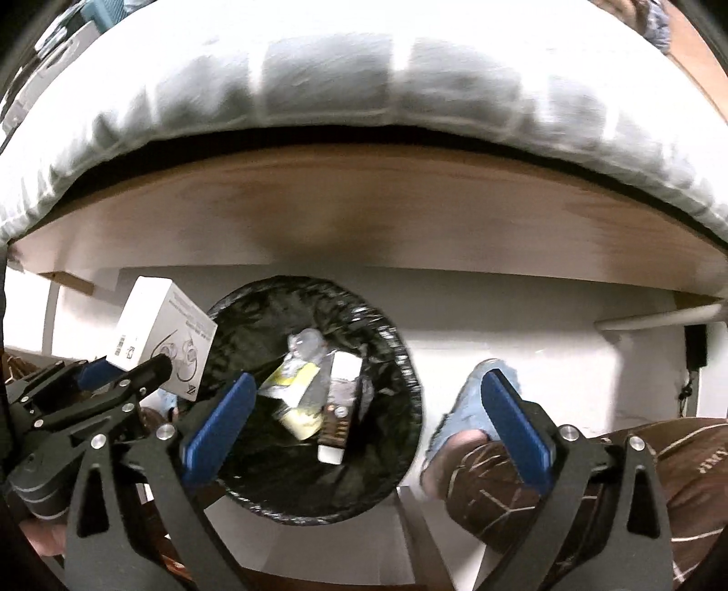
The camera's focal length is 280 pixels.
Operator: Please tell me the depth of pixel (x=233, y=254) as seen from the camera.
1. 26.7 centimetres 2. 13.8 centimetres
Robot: 1.
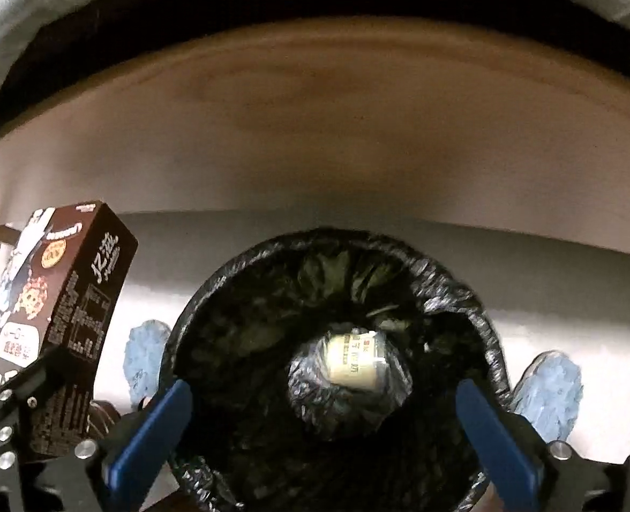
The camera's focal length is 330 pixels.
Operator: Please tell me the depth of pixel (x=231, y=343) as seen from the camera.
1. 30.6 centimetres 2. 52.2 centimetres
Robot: 1.
